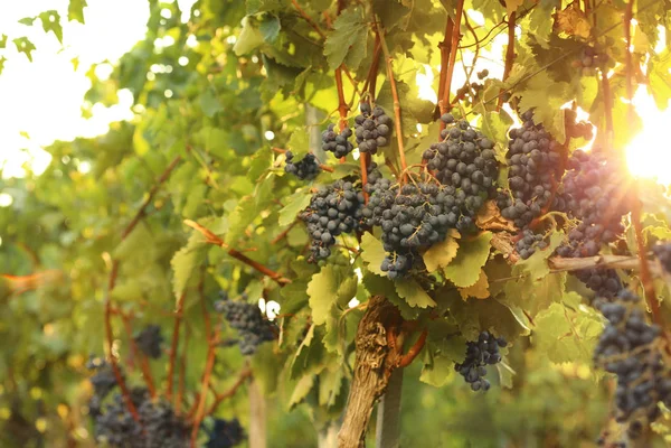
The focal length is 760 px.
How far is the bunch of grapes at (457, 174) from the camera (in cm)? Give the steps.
Opposite edges: (458, 119), (466, 229)
Actual span ≈ 13.9 cm
Span in pixels = √((466 - 458)² + (229 - 119)²) = 110 px
Distance = focal length × actual span / span in pixels = 760 × 13.9 / 110 = 96.0 cm
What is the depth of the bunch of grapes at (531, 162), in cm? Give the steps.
Opposite edges: (531, 109), (523, 228)
Actual span ≈ 14.9 cm
Span in pixels = √((531 - 523)² + (228 - 109)²) = 119 px
Distance = focal length × actual span / span in pixels = 760 × 14.9 / 119 = 95.2 cm
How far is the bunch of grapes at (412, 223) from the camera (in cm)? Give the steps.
Opposite edges: (404, 183), (404, 274)
Actual span ≈ 11.5 cm
Span in pixels = 274 - 183 = 91 px
Distance = focal length × actual span / span in pixels = 760 × 11.5 / 91 = 96.0 cm
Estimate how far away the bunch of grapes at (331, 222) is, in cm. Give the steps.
Opposite edges: (313, 194), (329, 255)
Actual span ≈ 9.4 cm
Span in pixels = √((329 - 313)² + (255 - 194)²) = 63 px
Distance = focal length × actual span / span in pixels = 760 × 9.4 / 63 = 113.4 cm
